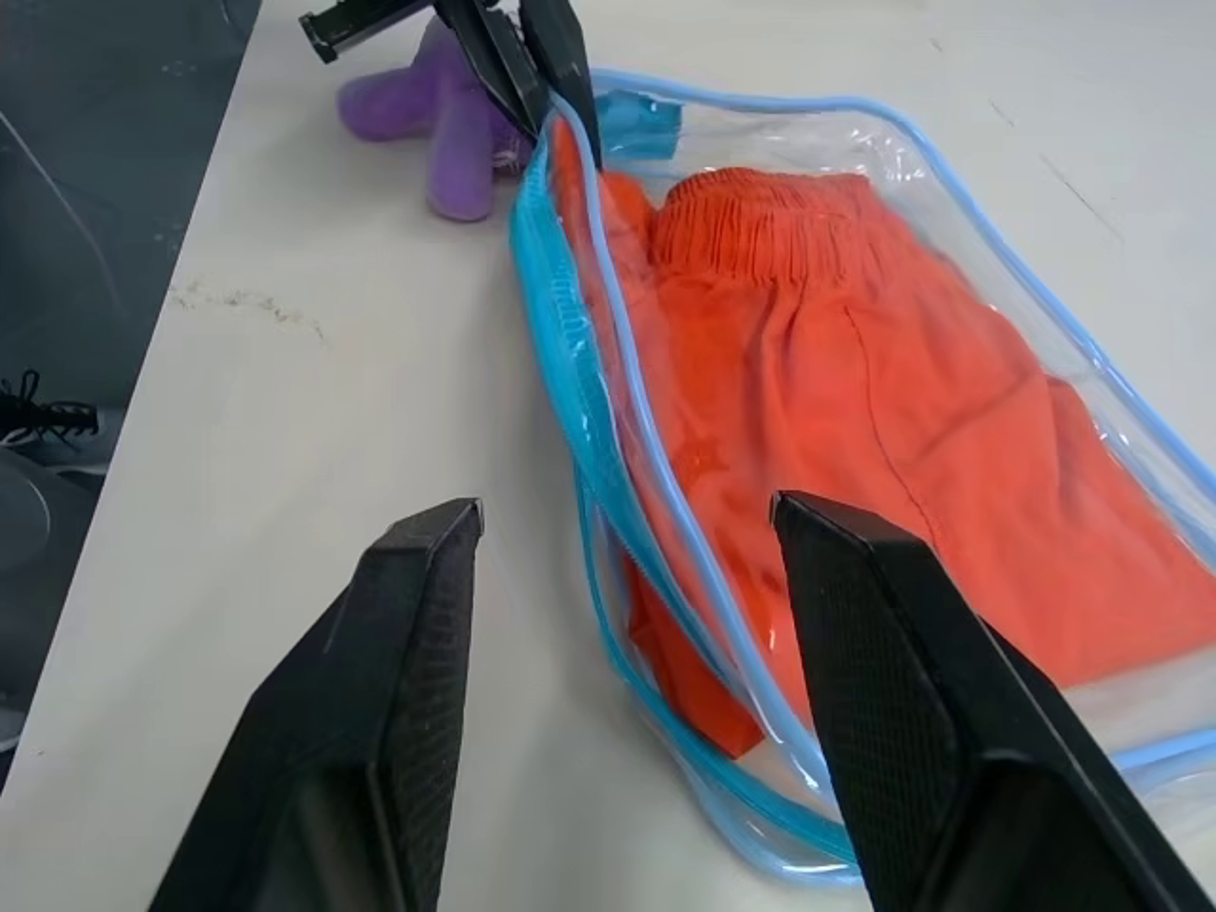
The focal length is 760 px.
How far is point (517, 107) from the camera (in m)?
0.244
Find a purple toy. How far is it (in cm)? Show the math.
Location: (447, 143)
Endpoints: (393, 71), (492, 206)
Span in the image = sqrt((492 - 393)**2 + (206 - 71)**2) = 167 px
Actual span ~ 6.5 cm
Depth = focal length * actual span / span in the image = 760 * 6.5 / 167 = 29.6 cm
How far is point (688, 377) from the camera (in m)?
0.209
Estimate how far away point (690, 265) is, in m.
0.236
